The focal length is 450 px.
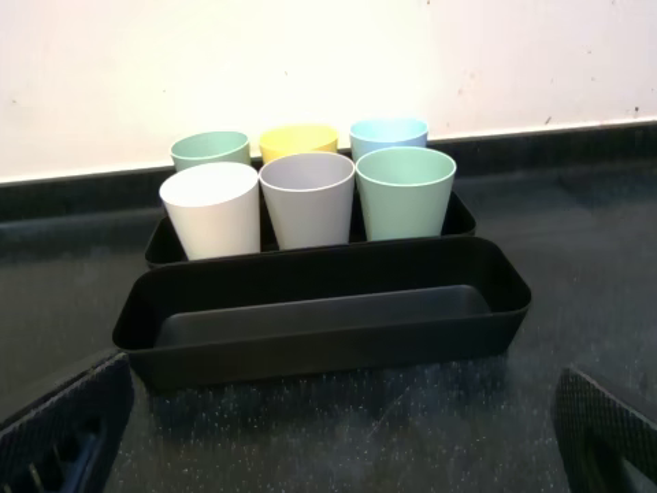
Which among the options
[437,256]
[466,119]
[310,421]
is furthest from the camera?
[466,119]

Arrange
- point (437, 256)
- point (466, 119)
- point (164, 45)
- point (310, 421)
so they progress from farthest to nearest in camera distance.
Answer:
1. point (466, 119)
2. point (164, 45)
3. point (437, 256)
4. point (310, 421)

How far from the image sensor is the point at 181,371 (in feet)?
0.884

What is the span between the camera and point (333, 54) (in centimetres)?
44.0

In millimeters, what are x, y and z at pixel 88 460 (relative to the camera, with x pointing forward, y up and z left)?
(83, -41, 46)

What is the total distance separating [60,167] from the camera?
0.475 metres

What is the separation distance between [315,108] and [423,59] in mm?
121

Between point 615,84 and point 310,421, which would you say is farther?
point 615,84

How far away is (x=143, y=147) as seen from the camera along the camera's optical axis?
0.472 m

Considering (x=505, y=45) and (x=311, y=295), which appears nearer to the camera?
(x=311, y=295)

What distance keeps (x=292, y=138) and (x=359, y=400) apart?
263 mm

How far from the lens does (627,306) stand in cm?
32.6

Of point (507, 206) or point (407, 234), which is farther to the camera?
point (507, 206)

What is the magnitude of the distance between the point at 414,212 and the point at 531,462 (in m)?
0.175

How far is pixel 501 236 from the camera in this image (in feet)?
1.358

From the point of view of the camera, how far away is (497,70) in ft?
1.546

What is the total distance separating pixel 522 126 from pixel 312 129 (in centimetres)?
24.5

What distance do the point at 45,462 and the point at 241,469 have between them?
0.187 meters

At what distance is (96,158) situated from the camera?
474mm

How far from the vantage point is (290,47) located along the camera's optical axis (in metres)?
0.432

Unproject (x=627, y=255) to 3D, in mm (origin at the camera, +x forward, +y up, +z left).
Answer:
(378, -7, -253)

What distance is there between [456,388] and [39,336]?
0.310 meters

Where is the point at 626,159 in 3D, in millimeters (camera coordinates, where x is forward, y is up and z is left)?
(522, 102, -348)
